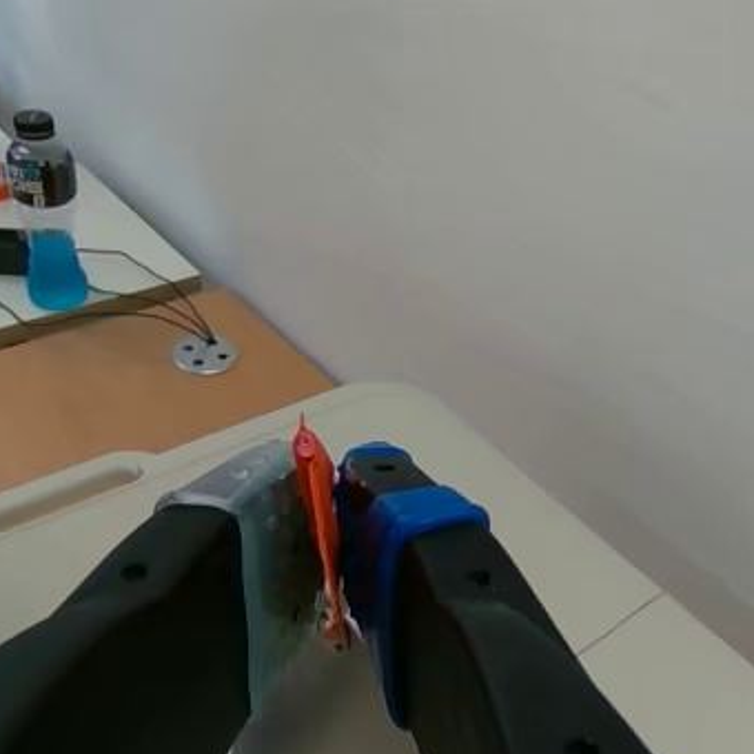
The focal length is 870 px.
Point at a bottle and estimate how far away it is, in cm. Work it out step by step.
Location: (43, 242)
Opposite edges: (34, 109), (56, 309)
Size in pixels = √((56 − 34)² + (309 − 109)²) = 201 px
Real size ≈ 22.5 cm
Distance = focal length × real size ÷ size in pixels = 870 × 22.5 ÷ 201 = 97.4 cm
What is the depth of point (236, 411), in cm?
93.6
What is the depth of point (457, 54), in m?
0.687
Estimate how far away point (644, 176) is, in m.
0.600
